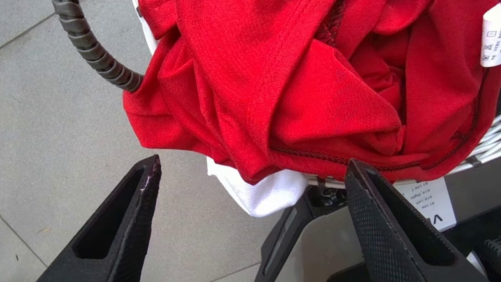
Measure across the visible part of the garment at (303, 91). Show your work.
Physical size ≈ 21.9 cm
Endpoints: (136, 91), (498, 91)
Apparent size = 498 - 136 = 362 px
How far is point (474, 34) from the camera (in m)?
0.15
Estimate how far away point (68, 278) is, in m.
0.07
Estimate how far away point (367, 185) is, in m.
0.11
